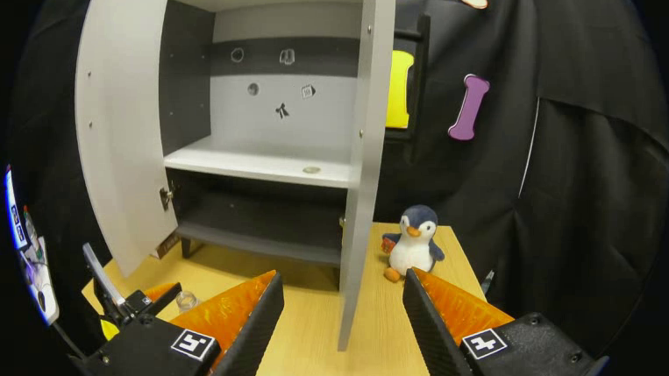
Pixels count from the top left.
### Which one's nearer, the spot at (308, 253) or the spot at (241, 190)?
The spot at (308, 253).

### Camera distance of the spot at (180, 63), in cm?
Looks like 50.9 cm.

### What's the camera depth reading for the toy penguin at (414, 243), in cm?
Its depth is about 61.4 cm.

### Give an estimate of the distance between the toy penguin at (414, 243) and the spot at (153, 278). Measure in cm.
It's about 71.5 cm.

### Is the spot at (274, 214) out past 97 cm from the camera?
Nope

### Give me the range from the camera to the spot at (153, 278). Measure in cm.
The spot at (153, 278) sits about 56.1 cm away.

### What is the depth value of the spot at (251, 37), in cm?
It's about 58.0 cm away.

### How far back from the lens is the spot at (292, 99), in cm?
The depth is 65.7 cm.

